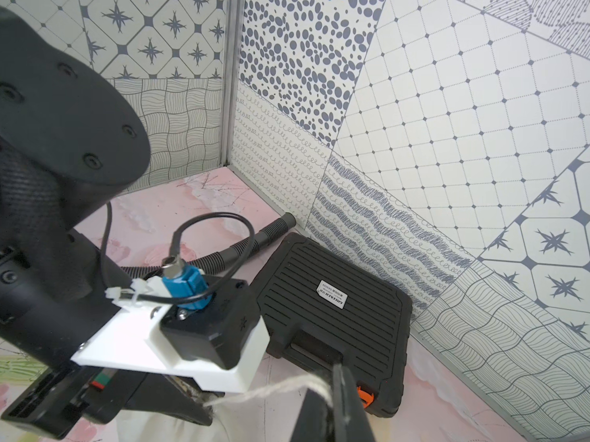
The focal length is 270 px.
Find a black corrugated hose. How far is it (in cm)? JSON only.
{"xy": [216, 261], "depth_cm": 61.3}
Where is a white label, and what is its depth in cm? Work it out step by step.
Pixel: (328, 291)
Edges: (318, 286), (345, 302)
Size in pixels = sqrt((345 - 318)**2 + (302 - 286)**2) = 31 px
Actual size ~ 7.1 cm
Depth = focal length * actual size / size in pixels = 270 * 7.1 / 31 = 61.8 cm
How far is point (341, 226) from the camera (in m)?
0.76
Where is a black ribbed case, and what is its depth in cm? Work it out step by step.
Pixel: (322, 334)
Edges: (256, 276), (405, 363)
Size in pixels = sqrt((405 - 256)**2 + (363 - 276)**2) = 173 px
Actual size ~ 36.1 cm
Depth = focal length * actual size / size in pixels = 270 * 36.1 / 173 = 56.3 cm
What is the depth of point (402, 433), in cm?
54.0
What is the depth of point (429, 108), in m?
0.52
